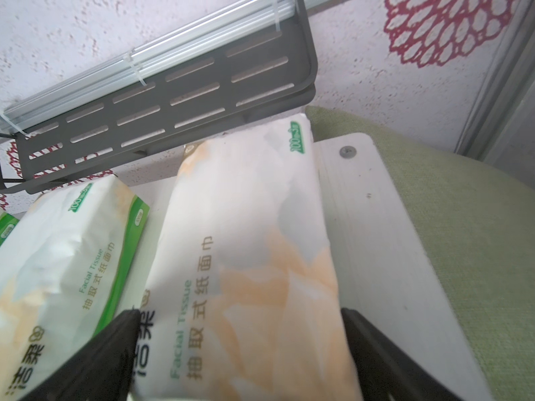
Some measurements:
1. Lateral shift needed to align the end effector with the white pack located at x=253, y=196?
About 6mm to the right, I think.
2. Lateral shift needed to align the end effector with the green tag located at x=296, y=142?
About 30mm to the right, I think.
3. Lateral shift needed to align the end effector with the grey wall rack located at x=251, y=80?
About 14mm to the right, I think.
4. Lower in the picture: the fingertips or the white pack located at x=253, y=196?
The fingertips are lower in the picture.
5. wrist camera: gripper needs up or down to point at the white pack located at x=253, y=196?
Direction: up.
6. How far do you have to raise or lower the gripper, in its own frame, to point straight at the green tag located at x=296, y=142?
Move the gripper 58mm up.
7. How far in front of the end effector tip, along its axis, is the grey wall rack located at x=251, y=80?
254mm ahead.
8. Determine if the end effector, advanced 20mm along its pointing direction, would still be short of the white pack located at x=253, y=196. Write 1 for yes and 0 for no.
1
